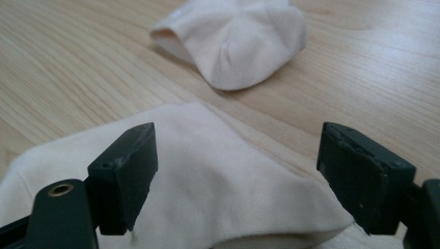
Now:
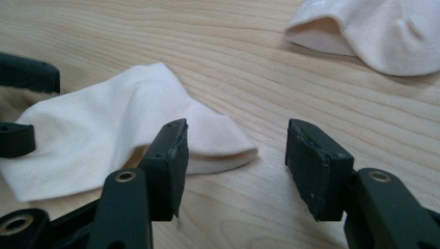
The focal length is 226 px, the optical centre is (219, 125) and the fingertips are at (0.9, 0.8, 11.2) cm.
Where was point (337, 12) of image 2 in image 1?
[176, 28]
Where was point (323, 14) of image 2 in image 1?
[166, 26]
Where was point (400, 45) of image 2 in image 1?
[218, 64]
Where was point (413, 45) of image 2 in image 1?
[225, 65]
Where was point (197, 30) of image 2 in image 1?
[93, 16]
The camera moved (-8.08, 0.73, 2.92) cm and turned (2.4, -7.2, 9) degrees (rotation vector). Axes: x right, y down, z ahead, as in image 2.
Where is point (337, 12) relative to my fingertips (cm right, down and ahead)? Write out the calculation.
Match in image 1: (176, 28)
Lens distortion: small
With the camera's turn undone = (176, 28) rotated by (-2.4, 7.2, -9) degrees = (192, 46)
Disparity in x = 192 - 337 = -145 px
Pixels from centre = 192 - 219 = -27 px
Depth = (focal length * move right - pixels from centre * move ahead) / disparity = (226 * (-8.08) - (-27) * 2.92) / (-145) = (-1826.08 - (-78.84)) / (-145) = -1747.24 / (-145) = 12.0 cm
Right of the camera = (x - centre x) * depth / focal length = (337 - 219) * 12.0 / 226 = 6.3 cm
Down from the camera = (y - centre y) * depth / focal length = (12 - 125) * 12.0 / 226 = -6.0 cm
From the fingertips = (right, down, depth) - fingertips = (6.3, -6.0, 12.0) - (0.9, 0.8, 11.2) = (5.4, -6.8, 0.8) cm
Between the fingers? no
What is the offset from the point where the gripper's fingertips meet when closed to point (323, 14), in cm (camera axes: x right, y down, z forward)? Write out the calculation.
Match in image 1: (166, 26)
Lens distortion: small
With the camera's turn undone = (166, 26) rotated by (-2.4, 7.2, -9) degrees = (182, 46)
Disparity in x = 182 - 323 = -141 px
Pixels from centre = 182 - 219 = -37 px
Depth = (focal length * move right - pixels from centre * move ahead) / disparity = (226 * (-8.08) - (-37) * 2.92) / (-141) = (-1826.08 - (-108.04)) / (-141) = -1718.04 / (-141) = 12.2 cm
Right of the camera = (x - centre x) * depth / focal length = (323 - 219) * 12.2 / 226 = 5.6 cm
Down from the camera = (y - centre y) * depth / focal length = (14 - 125) * 12.2 / 226 = -6.0 cm
From the fingertips = (right, down, depth) - fingertips = (5.6, -6.0, 12.2) - (0.9, 0.8, 11.2) = (4.7, -6.8, 1.0) cm
Between the fingers? no
